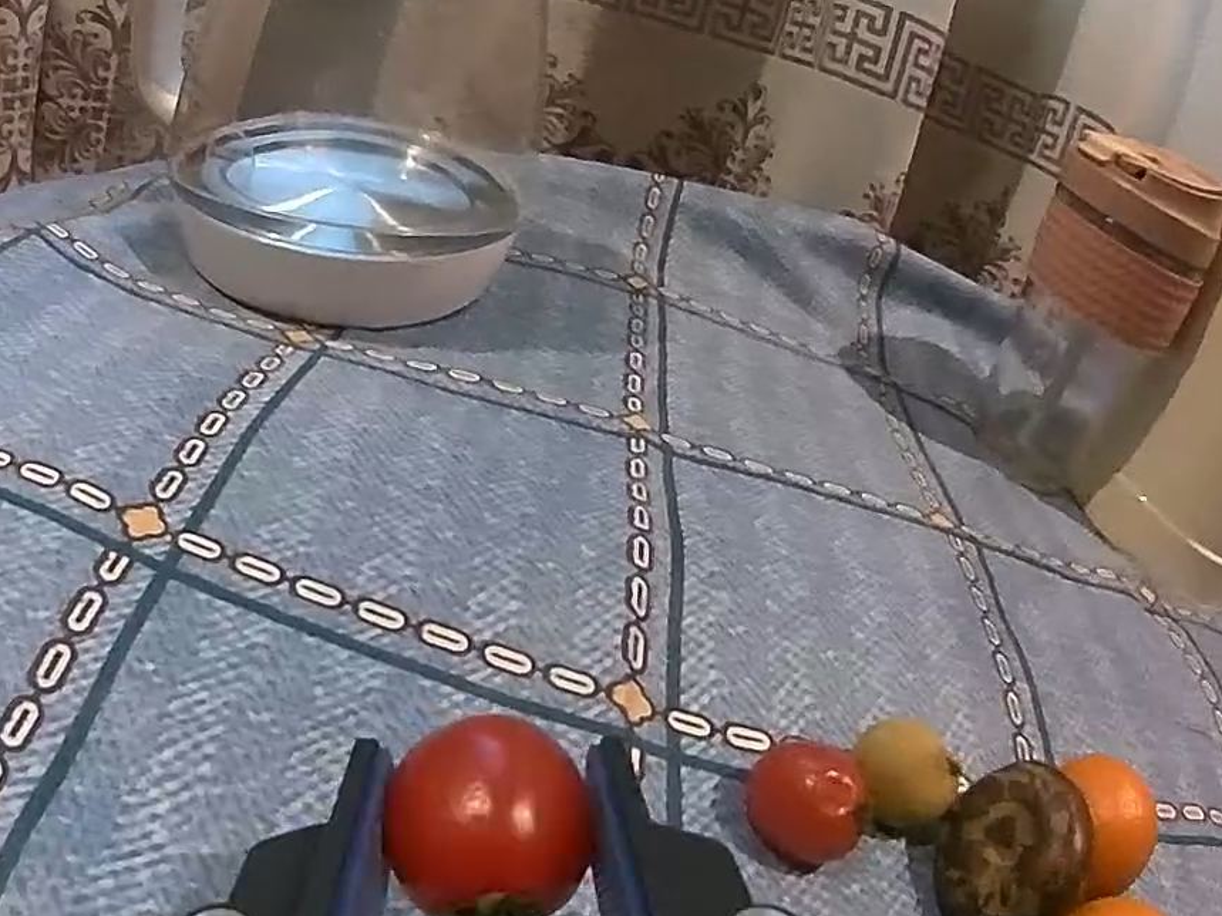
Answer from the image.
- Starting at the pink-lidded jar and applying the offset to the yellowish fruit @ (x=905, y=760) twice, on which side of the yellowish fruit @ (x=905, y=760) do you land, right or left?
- Left.
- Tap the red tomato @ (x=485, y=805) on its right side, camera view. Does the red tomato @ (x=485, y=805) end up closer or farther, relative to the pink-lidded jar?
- Farther.
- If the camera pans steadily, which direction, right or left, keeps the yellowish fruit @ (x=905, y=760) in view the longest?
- Right.
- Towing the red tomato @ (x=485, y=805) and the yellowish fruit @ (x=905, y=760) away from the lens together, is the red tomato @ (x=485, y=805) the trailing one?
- Yes.
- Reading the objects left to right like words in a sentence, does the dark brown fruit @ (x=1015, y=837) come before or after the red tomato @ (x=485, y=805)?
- After.
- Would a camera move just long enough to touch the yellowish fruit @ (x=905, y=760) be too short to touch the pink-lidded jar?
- Yes.
